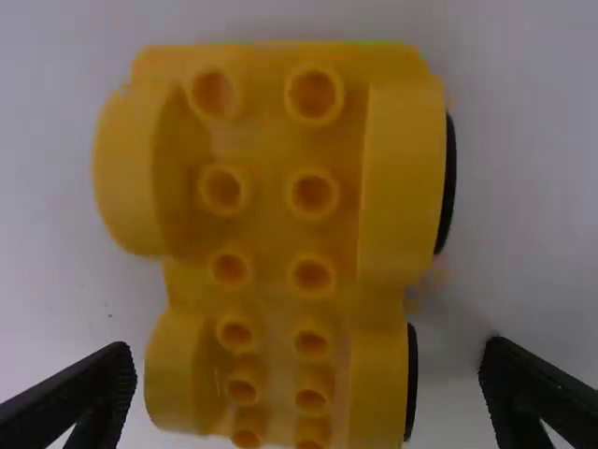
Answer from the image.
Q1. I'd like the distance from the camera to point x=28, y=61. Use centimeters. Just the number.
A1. 8.5

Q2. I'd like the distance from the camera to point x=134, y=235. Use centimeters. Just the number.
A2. 6.4

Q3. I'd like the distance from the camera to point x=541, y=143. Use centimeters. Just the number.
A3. 7.5

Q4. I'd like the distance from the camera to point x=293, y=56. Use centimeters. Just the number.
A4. 6.1

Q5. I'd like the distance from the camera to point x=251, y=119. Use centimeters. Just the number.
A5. 6.2

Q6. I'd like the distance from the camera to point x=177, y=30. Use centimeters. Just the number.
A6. 7.7

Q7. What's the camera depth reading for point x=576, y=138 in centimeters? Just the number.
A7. 7.4

